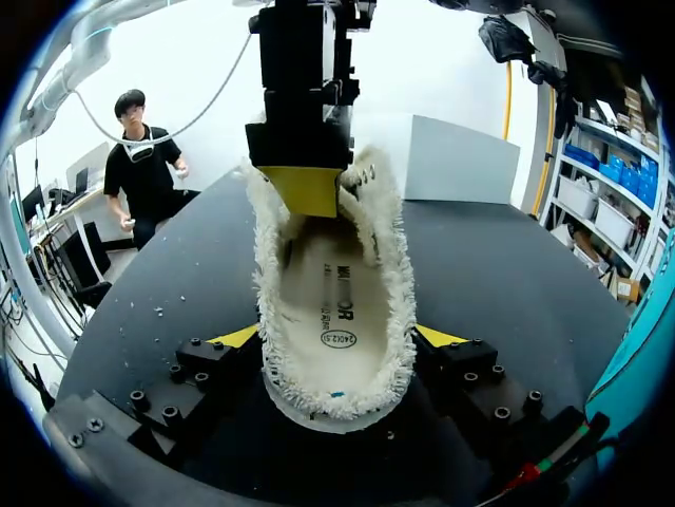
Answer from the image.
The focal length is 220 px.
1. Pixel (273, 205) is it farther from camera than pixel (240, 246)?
No
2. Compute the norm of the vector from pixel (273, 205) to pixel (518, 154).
0.504 metres
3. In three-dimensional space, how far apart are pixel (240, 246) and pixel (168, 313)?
0.104 metres
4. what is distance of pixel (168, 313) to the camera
0.132 metres
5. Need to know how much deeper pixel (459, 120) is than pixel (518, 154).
1.006 metres
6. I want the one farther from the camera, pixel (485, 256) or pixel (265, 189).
Pixel (485, 256)
